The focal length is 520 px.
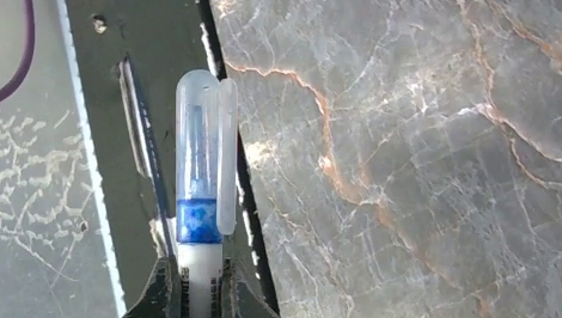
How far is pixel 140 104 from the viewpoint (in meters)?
0.30

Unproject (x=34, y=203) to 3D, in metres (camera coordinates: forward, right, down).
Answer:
(0.383, -0.193, 0.034)

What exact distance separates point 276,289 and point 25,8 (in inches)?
11.20

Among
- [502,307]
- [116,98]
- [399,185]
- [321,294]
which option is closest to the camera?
[502,307]

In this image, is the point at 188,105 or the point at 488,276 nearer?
the point at 188,105

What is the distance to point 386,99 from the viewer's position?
210 millimetres

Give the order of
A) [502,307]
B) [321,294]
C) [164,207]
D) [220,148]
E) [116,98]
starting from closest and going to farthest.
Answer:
[220,148] → [502,307] → [321,294] → [164,207] → [116,98]

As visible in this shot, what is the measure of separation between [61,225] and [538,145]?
1.001ft

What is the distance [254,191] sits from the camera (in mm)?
251

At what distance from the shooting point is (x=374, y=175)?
8.37 inches

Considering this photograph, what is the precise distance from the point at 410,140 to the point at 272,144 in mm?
66

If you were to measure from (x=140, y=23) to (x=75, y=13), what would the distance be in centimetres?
7.1

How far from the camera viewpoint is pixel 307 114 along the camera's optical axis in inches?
9.14

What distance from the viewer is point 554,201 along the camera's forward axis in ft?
0.57

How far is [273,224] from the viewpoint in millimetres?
244

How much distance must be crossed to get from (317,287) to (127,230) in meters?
0.14

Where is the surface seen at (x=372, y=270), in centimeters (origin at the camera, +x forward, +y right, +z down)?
(21.3, 3.7, 4.6)

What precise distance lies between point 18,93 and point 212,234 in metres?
0.34

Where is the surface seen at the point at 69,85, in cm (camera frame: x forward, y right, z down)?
(34.6, -14.5, -5.1)

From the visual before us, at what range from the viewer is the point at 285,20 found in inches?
9.42

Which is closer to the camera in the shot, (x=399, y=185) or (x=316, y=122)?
(x=399, y=185)

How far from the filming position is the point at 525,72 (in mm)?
181

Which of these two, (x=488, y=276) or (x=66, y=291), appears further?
(x=66, y=291)
